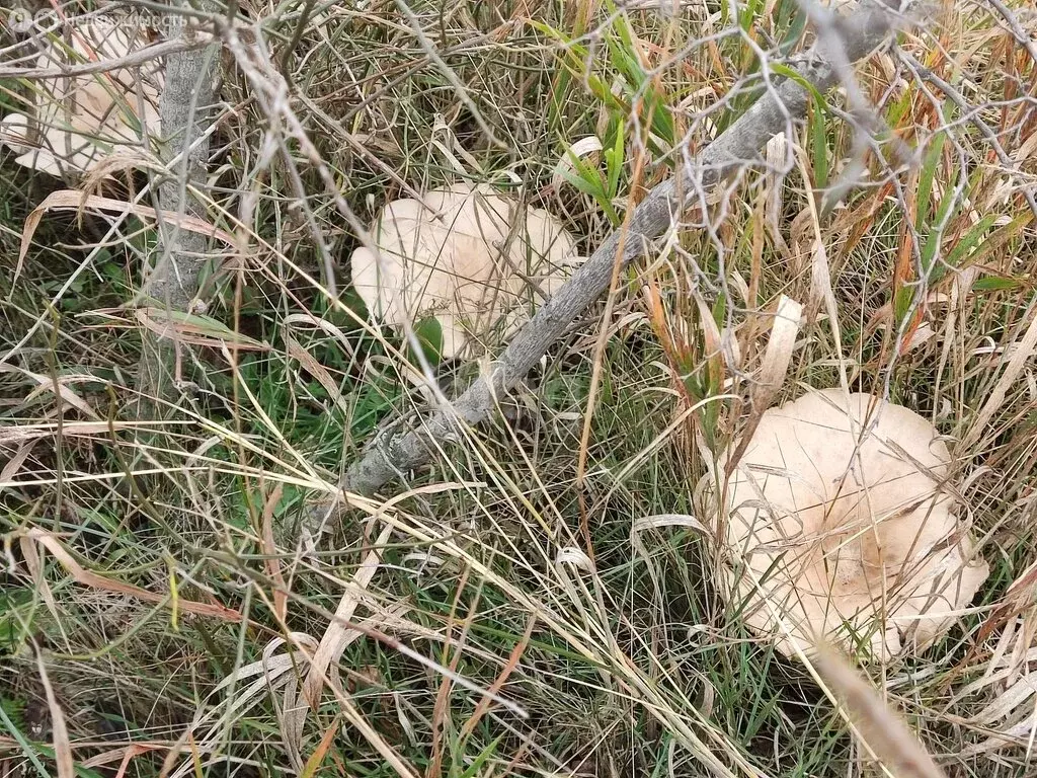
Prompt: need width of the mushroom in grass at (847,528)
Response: Approx. 19.4 cm.

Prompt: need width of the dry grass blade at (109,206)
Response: Approx. 1.0 cm.

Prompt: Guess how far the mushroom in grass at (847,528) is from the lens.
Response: Approx. 86.0 cm.

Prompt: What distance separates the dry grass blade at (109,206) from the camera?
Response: Approx. 84.0 cm.

